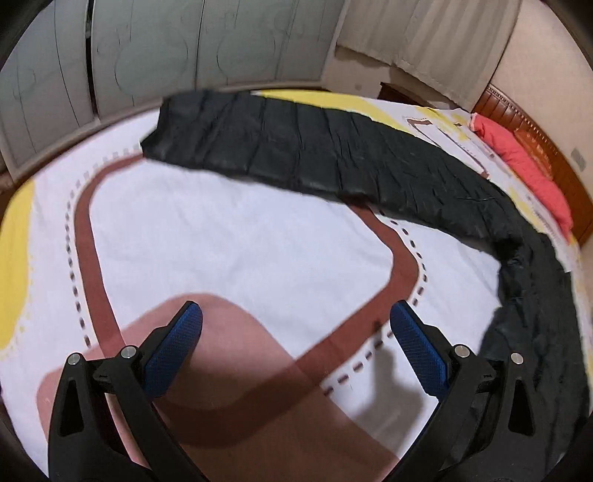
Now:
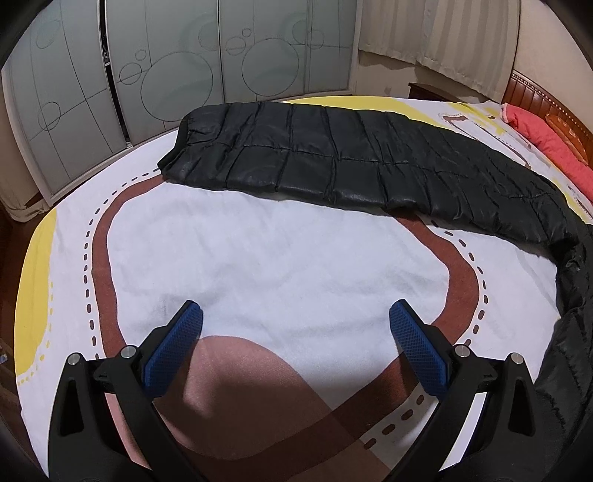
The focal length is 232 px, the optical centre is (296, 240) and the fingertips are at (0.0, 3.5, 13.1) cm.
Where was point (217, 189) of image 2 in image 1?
[194, 170]
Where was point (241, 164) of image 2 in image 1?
[216, 148]
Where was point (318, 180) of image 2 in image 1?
[284, 168]
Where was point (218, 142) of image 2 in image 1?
[197, 127]
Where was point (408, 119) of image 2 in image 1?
[371, 120]
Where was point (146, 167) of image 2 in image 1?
[126, 144]
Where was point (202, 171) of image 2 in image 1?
[182, 152]
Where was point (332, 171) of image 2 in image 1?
[296, 160]
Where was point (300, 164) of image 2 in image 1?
[269, 152]
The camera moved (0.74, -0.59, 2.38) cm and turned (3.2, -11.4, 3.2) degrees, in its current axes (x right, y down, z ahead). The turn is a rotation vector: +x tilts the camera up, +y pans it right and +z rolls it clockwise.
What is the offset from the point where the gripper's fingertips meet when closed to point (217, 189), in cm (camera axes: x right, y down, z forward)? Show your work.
Same point in image 1: (194, 170)
Lens distortion: too large to triangulate
Depth ≈ 15.4 cm
Right of the camera ≈ -5.6 cm
Down from the camera ≈ -3.6 cm
Offset = (right, down, depth) - fingertips = (-5.6, -3.6, 15.4) - (0.0, 3.5, 13.1) = (-5.6, -7.1, 2.3) cm
Is that point where the fingertips would close? no
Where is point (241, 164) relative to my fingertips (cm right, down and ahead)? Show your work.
Same point in image 1: (216, 148)
Lens distortion: too large to triangulate
Depth ≈ 15.7 cm
Right of the camera ≈ -4.0 cm
Down from the camera ≈ -5.5 cm
Offset = (right, down, depth) - fingertips = (-4.0, -5.5, 15.7) - (0.0, 3.5, 13.1) = (-4.0, -9.0, 2.6) cm
Is that point where the fingertips would close? no
